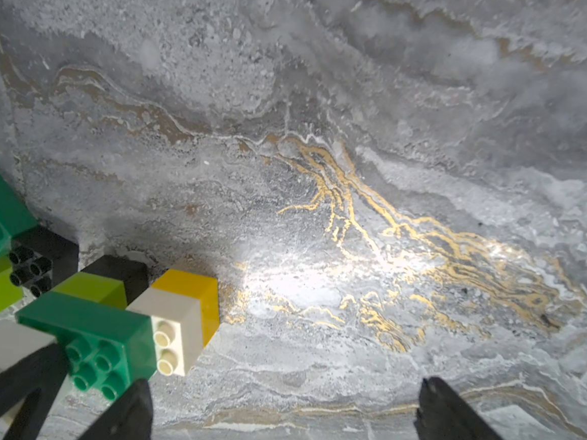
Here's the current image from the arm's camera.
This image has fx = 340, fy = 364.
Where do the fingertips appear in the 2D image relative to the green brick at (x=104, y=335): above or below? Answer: below
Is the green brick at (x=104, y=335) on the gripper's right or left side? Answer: left
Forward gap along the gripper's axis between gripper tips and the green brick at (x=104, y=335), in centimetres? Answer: ~4.7 cm
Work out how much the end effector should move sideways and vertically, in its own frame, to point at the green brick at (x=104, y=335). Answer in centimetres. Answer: 8.3 cm left and 2.7 cm down
